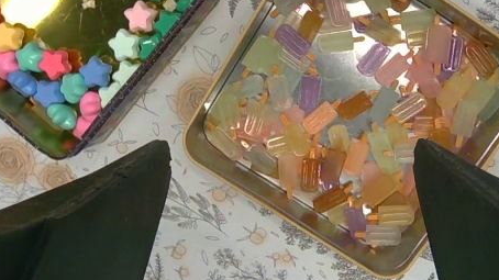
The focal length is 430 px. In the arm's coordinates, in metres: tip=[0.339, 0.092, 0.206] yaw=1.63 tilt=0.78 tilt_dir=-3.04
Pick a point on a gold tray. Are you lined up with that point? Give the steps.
Gold tray: pixel (387, 262)
Where the gripper would land, going straight down: (306, 98)
Error right in the image ≈ 0.061 m
Error up in the image ≈ -0.120 m
Image right, in the arm's axes = (cos(yaw), sin(yaw)) = (cos(1.63), sin(1.63)) = (-0.059, 0.998)
Image up, in the arm's axes = (-sin(yaw), cos(yaw)) = (-0.998, -0.059)
Move = error right · image right + error up · image up = 0.061 · (-0.059, 0.998) + (-0.120) · (-0.998, -0.059) = (0.116, 0.068) m
New position = tip + move = (0.339, 0.092) + (0.116, 0.068) = (0.455, 0.160) m
Length of the move = √(0.116² + 0.068²) = 0.134 m
Lined up (within 0.02 m)? 0.134 ≥ 0.02, so no
